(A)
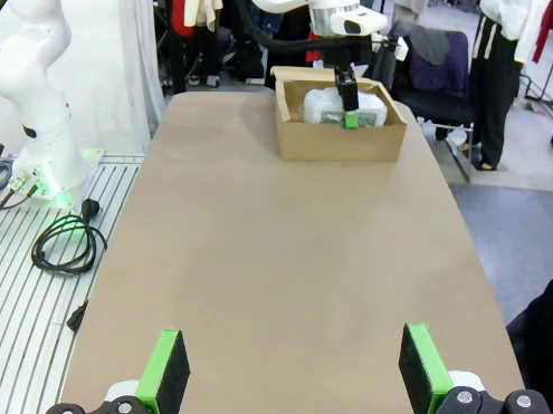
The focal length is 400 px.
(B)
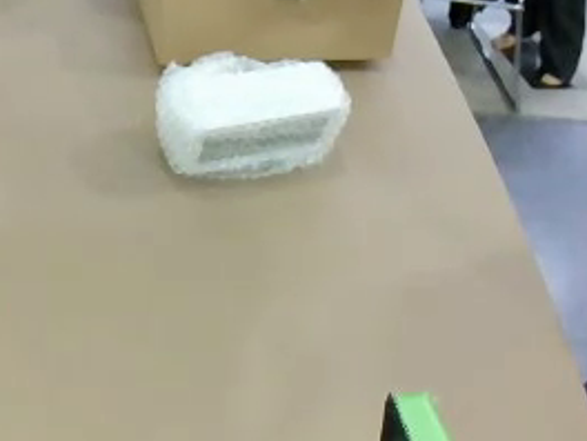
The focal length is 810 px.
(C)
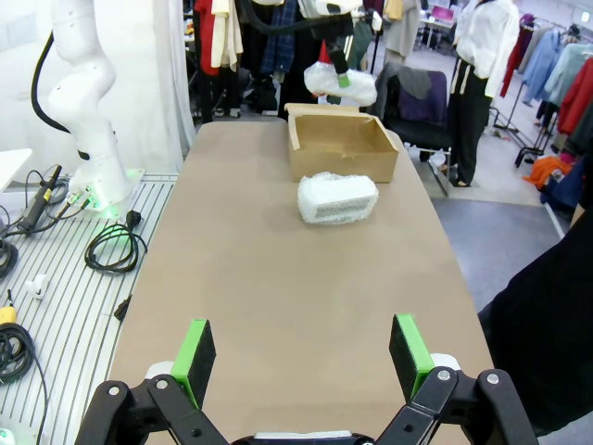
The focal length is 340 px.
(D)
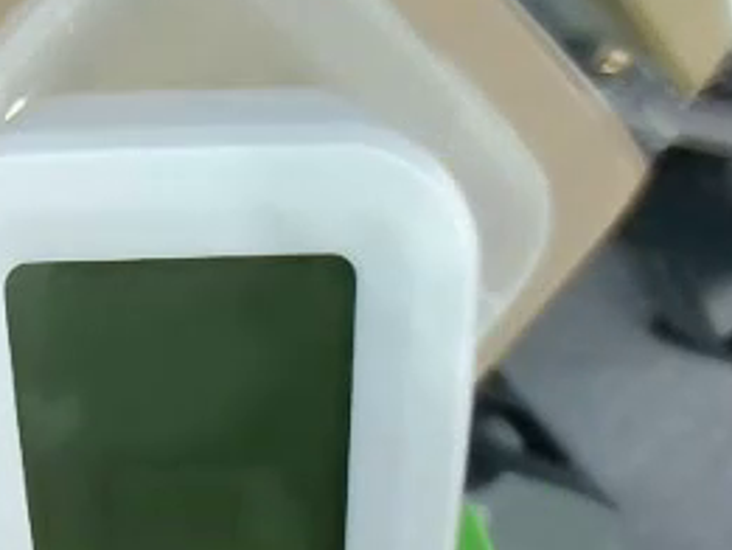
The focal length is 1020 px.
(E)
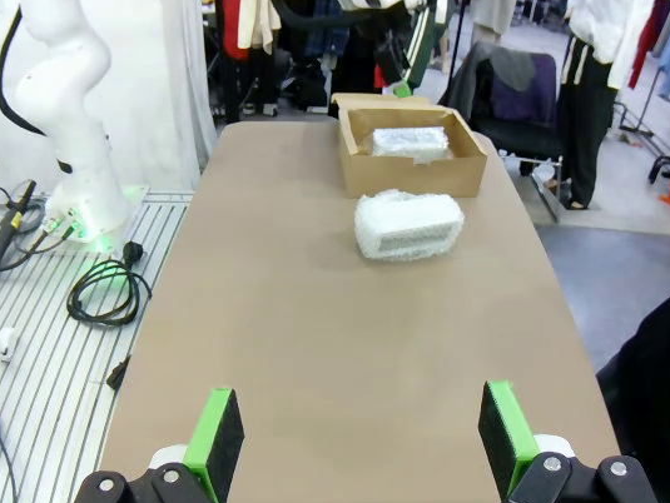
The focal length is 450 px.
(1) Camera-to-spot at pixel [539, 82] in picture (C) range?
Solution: approx. 240.9 centimeters
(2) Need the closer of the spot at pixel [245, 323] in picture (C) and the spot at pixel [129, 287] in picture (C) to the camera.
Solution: the spot at pixel [245, 323] in picture (C)
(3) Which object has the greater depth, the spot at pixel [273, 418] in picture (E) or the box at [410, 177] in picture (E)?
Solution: the box at [410, 177] in picture (E)
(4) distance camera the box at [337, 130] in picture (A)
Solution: approx. 74.3 centimeters
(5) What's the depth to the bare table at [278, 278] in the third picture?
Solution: approx. 56.9 centimeters
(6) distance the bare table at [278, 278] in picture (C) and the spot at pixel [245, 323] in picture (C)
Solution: approx. 10.2 centimeters
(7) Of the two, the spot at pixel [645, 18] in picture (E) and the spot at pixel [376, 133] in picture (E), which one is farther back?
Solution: the spot at pixel [645, 18] in picture (E)
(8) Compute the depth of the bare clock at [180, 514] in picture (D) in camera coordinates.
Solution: approx. 11.0 centimeters
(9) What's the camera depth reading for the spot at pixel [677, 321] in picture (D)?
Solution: approx. 166.3 centimeters
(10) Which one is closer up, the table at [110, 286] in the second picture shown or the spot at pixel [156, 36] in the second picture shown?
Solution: the table at [110, 286] in the second picture shown
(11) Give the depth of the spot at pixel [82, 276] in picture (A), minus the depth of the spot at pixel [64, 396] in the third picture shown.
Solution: 23.5 centimeters
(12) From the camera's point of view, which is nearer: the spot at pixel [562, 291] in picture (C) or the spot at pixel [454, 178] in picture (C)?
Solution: the spot at pixel [562, 291] in picture (C)
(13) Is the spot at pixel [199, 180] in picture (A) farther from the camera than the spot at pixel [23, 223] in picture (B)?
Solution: yes
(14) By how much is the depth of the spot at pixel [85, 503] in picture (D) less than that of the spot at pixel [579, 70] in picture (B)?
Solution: 260.1 centimeters
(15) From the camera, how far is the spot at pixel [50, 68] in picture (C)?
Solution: approx. 114.2 centimeters
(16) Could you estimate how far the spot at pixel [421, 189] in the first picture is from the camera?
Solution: approx. 73.7 centimeters
